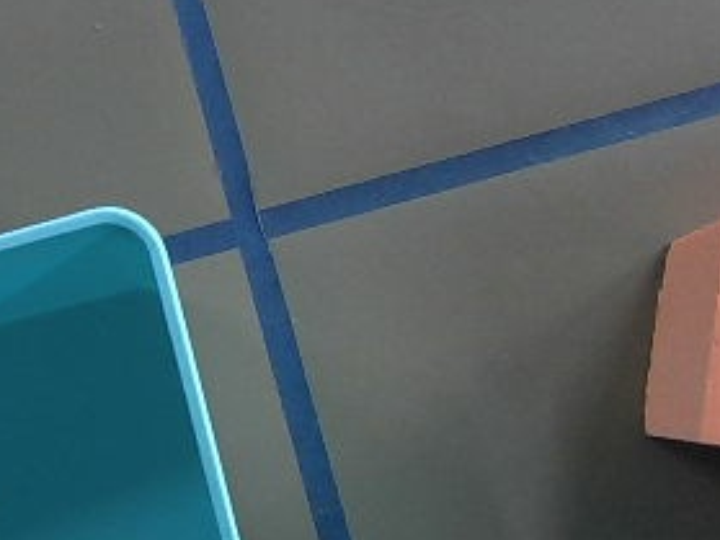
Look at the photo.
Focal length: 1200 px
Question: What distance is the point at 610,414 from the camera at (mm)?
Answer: 393 mm

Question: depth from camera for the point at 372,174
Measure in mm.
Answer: 396 mm

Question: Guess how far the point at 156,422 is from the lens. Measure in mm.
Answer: 384 mm

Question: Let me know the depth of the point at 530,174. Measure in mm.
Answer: 398 mm

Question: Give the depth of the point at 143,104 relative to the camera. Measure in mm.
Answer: 395 mm

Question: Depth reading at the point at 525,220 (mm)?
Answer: 397 mm

